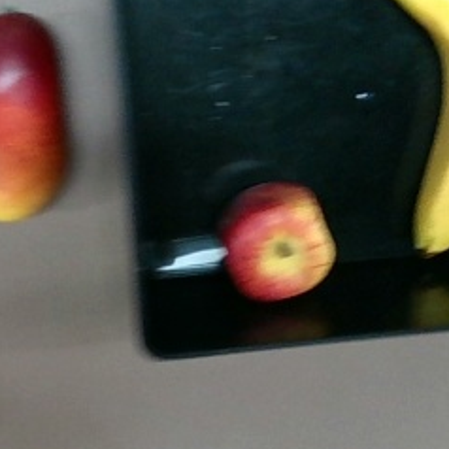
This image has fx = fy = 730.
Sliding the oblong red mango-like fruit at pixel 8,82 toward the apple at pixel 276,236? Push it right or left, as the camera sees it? right
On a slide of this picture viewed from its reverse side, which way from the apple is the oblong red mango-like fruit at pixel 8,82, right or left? right
